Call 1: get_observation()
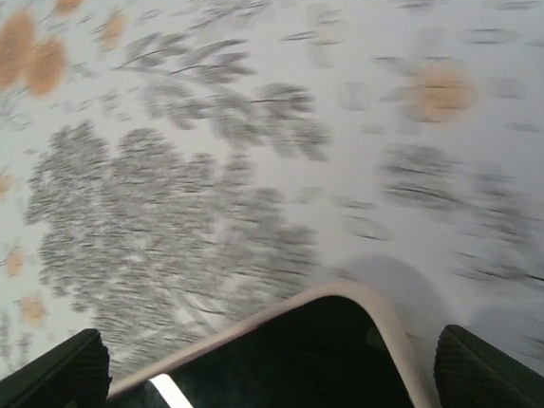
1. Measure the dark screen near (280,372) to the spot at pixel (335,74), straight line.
9 cm.
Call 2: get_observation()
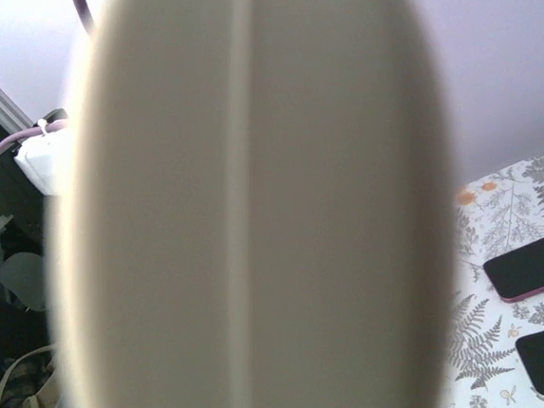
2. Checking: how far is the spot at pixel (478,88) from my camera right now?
65 cm.
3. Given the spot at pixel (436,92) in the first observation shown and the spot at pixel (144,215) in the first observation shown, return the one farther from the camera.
The spot at pixel (144,215) in the first observation shown.
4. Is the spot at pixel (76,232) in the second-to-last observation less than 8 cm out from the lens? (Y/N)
N.
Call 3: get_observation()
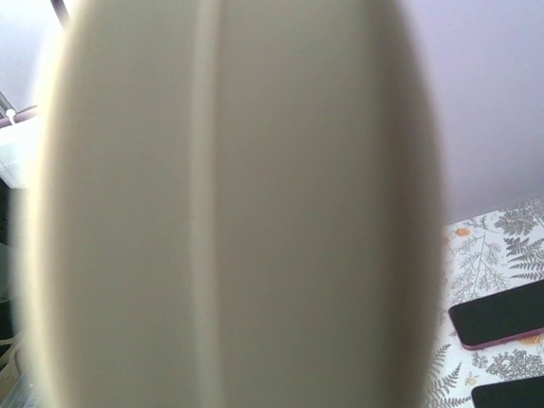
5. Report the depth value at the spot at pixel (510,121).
65 cm.
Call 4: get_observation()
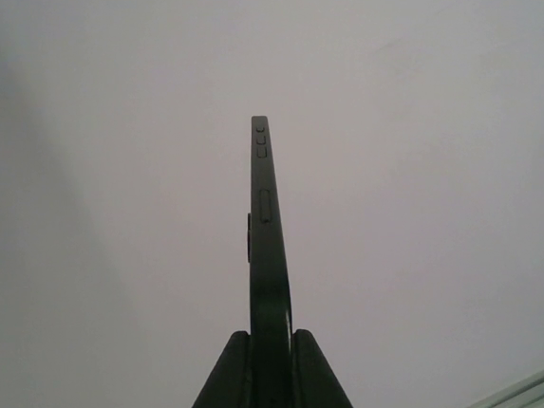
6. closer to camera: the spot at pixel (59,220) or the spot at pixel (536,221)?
The spot at pixel (59,220).
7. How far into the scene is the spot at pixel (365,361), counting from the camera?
60 cm.
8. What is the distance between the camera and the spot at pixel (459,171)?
57 cm.
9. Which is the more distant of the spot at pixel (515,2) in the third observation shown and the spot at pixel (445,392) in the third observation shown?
The spot at pixel (515,2) in the third observation shown.
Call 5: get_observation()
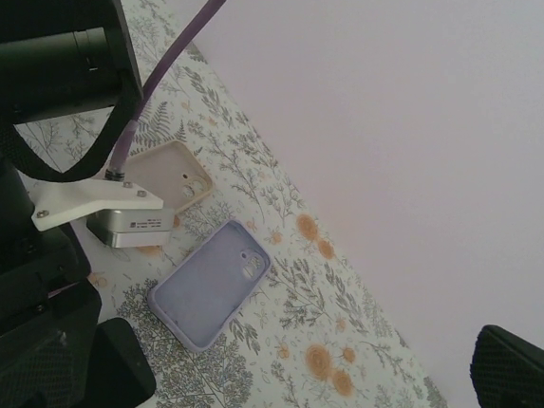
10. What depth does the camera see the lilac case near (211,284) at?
42 cm.
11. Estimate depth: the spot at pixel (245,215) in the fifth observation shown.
50 cm.
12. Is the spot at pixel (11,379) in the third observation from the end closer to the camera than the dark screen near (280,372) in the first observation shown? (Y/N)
N.
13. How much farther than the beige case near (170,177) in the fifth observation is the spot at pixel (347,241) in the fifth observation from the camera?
13 cm.
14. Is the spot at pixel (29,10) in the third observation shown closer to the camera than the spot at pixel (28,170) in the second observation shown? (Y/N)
N.
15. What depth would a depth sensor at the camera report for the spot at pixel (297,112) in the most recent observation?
55 cm.
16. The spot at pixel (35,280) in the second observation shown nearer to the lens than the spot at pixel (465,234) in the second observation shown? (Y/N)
N.
